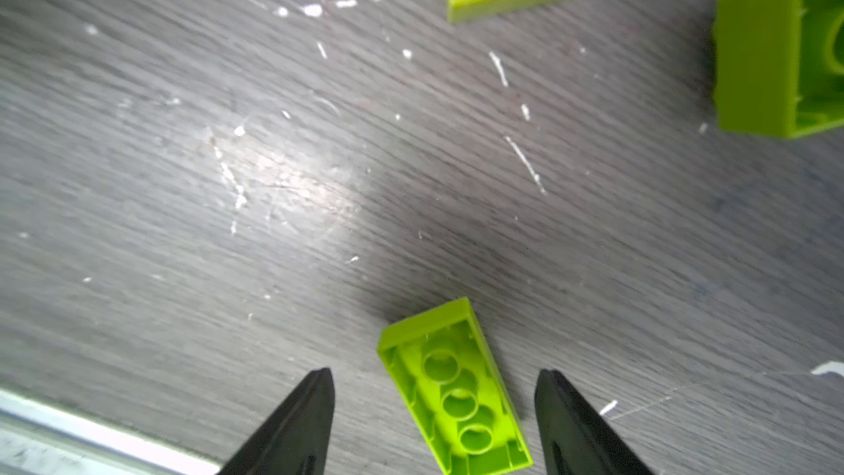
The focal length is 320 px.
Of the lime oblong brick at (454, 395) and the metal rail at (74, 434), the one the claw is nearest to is the lime oblong brick.
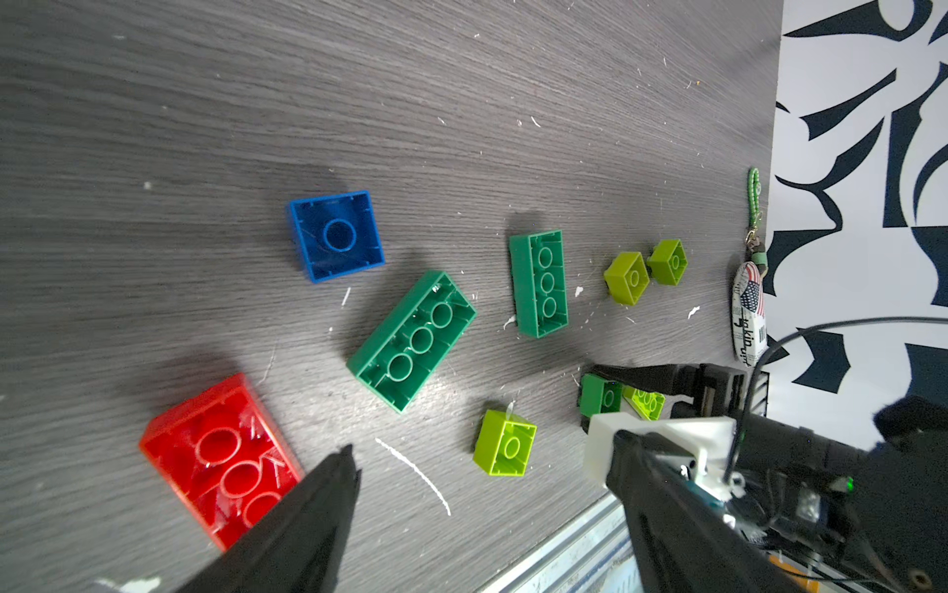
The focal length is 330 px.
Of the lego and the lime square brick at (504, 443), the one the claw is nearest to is the lego.
